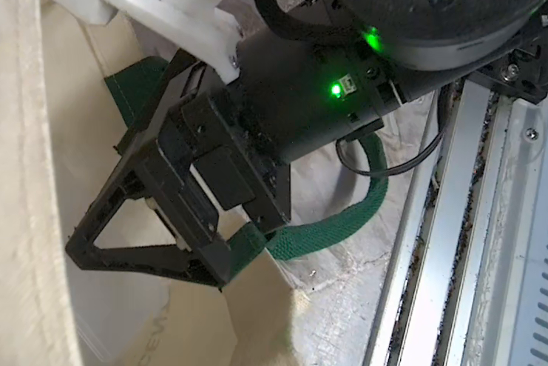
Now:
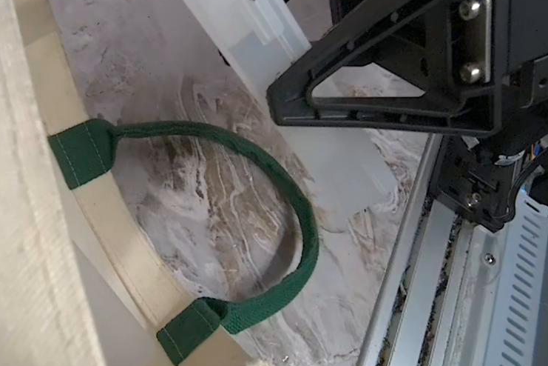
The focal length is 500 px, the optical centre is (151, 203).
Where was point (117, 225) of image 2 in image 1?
hidden
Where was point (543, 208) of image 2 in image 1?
out of view
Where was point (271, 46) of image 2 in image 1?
moved
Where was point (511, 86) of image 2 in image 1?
moved
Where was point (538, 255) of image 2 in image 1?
out of view
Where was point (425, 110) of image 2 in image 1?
moved
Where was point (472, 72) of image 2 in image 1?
moved
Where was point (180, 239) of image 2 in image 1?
hidden
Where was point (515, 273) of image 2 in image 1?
out of view
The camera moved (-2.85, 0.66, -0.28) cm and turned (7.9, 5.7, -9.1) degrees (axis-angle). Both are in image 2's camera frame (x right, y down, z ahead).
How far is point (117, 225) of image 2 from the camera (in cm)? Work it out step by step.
Match in image 1: hidden, so can't triangulate
Depth: about 33.2 cm
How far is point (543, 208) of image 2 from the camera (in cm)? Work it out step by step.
Match in image 1: out of view, so can't triangulate
Depth: about 49.0 cm
